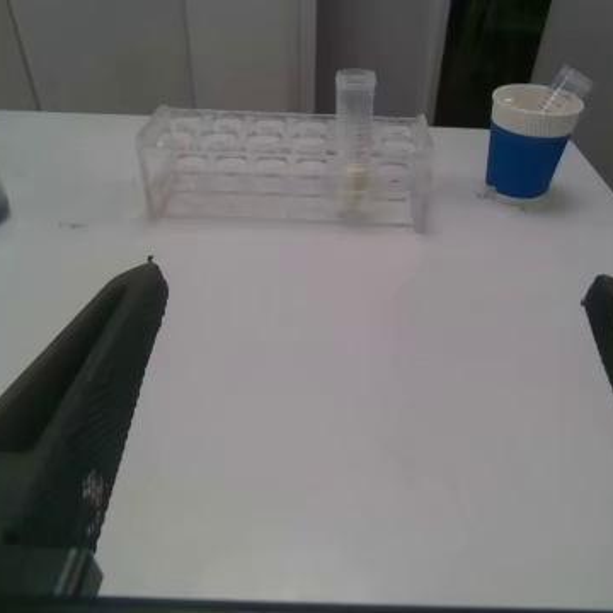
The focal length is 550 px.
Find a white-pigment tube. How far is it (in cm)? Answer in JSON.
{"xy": [355, 145], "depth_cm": 45.2}
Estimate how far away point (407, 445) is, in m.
0.304
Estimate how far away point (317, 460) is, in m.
0.296
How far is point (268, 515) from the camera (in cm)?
27.1
